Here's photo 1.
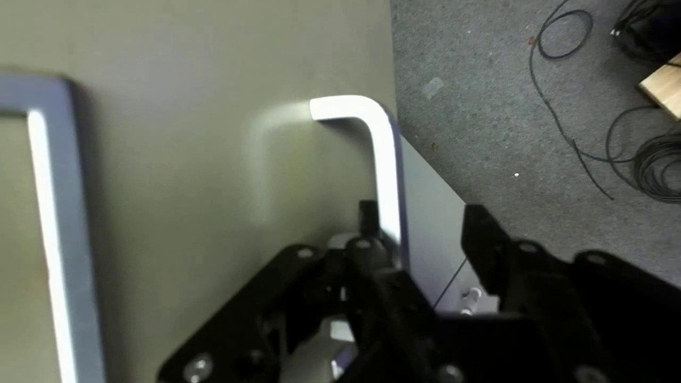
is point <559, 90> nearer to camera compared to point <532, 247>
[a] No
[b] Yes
a
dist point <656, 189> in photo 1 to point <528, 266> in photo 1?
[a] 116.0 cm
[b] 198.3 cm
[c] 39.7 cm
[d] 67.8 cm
a
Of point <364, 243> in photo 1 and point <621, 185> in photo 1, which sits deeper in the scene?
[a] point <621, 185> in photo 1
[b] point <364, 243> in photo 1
a
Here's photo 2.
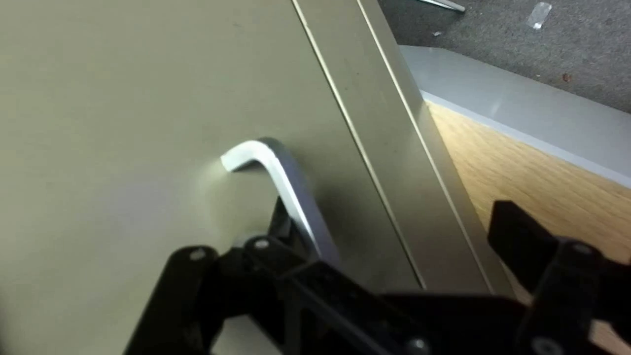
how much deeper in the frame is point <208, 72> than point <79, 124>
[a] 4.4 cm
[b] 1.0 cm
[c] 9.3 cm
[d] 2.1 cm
a
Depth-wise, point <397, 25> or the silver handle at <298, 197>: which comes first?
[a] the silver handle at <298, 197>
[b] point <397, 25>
a
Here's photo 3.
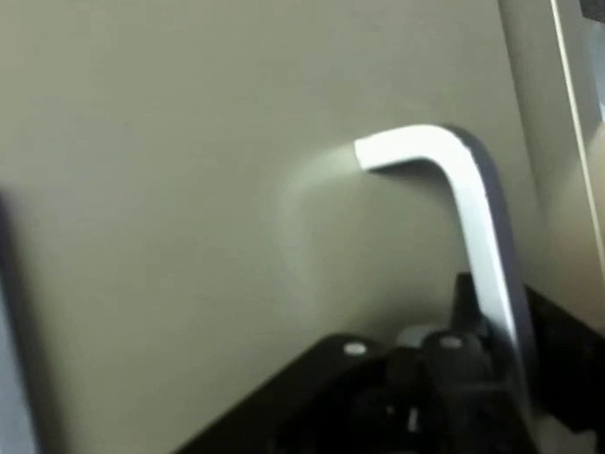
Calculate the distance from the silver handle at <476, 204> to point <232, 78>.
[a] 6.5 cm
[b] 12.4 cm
a
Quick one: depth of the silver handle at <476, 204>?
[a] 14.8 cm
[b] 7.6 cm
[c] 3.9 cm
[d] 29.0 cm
a
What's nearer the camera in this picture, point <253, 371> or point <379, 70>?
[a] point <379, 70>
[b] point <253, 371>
b
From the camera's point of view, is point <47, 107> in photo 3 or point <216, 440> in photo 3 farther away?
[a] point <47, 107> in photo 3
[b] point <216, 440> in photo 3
a
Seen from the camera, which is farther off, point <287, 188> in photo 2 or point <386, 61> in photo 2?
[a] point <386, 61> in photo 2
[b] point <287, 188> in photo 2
a
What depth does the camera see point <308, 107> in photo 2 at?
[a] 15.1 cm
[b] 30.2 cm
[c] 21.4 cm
c
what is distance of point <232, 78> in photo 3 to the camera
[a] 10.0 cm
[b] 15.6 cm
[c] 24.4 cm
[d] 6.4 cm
b
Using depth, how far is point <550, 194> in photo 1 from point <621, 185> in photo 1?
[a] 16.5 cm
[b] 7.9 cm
a
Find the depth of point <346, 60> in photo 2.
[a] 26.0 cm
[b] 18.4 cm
a
